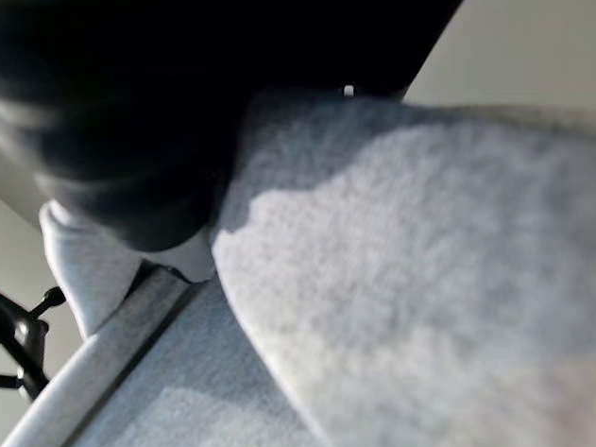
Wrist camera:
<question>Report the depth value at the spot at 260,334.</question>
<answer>66 mm, roughly.</answer>
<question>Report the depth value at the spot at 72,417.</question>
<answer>92 mm, roughly.</answer>
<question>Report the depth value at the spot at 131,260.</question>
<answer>90 mm, roughly.</answer>
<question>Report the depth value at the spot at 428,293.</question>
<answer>54 mm, roughly.</answer>
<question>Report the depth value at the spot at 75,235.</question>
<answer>78 mm, roughly.</answer>
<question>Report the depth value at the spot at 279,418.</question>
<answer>78 mm, roughly.</answer>
